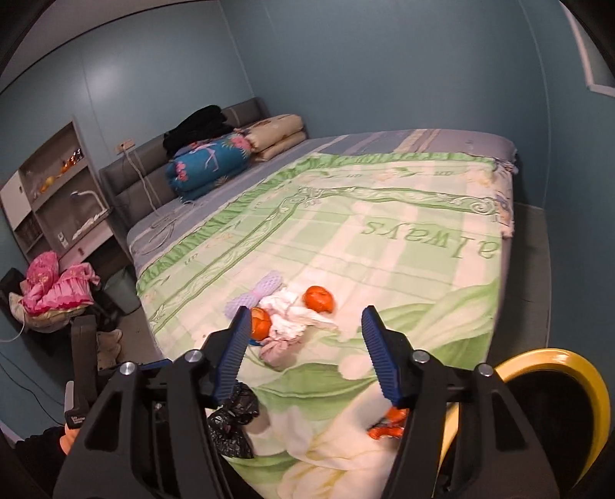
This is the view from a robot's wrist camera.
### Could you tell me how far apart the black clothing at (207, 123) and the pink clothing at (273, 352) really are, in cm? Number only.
175.8

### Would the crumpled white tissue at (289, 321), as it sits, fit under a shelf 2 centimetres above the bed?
No

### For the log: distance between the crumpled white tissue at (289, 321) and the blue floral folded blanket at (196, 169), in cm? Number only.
141.7

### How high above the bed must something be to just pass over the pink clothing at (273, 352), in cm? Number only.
3.6

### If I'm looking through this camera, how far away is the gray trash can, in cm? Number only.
133.5

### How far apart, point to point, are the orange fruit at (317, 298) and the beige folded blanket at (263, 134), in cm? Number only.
172.7

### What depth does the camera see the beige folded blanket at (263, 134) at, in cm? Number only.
174.9

